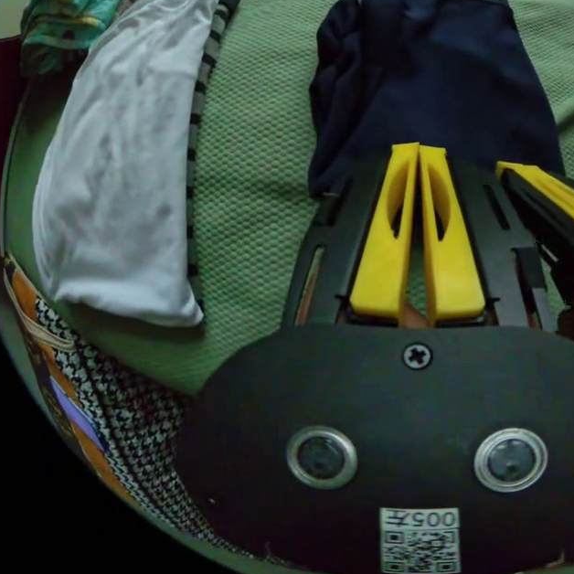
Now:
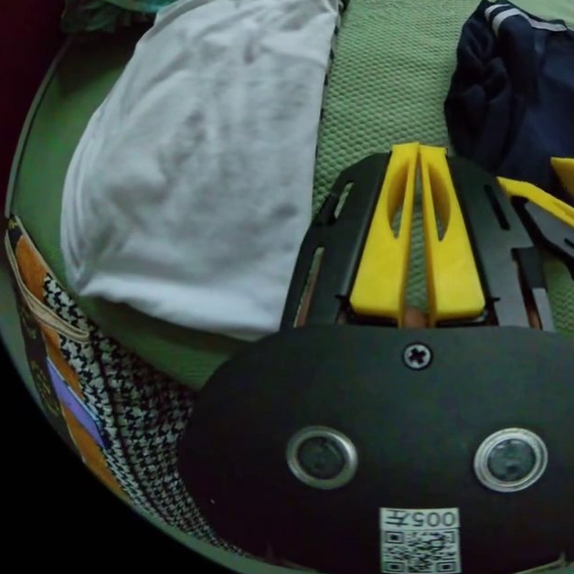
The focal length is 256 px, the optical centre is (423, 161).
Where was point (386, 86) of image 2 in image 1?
[257, 81]
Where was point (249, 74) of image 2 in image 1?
[139, 95]
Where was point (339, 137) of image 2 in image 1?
[213, 138]
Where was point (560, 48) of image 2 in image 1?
[459, 11]
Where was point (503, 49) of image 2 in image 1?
[363, 22]
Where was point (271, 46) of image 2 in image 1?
[154, 66]
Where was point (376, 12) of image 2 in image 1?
[262, 8]
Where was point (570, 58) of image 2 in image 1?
[471, 19]
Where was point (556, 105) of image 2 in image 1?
[440, 72]
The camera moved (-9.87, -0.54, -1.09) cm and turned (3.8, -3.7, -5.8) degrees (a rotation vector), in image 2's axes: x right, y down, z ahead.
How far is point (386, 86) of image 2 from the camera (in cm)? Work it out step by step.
Same point in image 1: (257, 81)
Lens distortion: too large to triangulate
Estimated depth ≈ 22.7 cm
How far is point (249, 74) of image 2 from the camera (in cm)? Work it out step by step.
Same point in image 1: (139, 95)
Lens distortion: too large to triangulate
Estimated depth ≈ 16.2 cm
